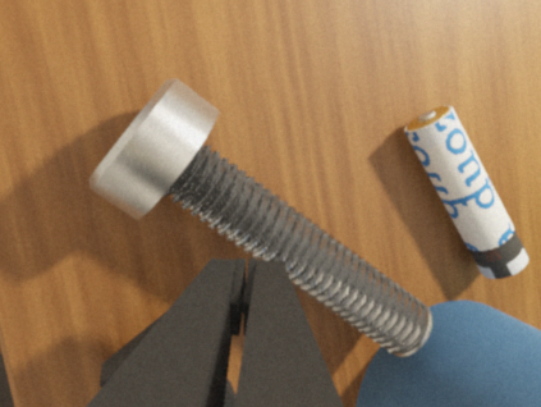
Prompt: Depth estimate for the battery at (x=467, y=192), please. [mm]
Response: 172 millimetres

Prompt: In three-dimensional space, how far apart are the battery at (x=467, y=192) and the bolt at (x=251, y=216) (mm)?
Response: 81 millimetres

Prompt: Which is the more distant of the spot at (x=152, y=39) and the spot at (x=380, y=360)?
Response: the spot at (x=380, y=360)

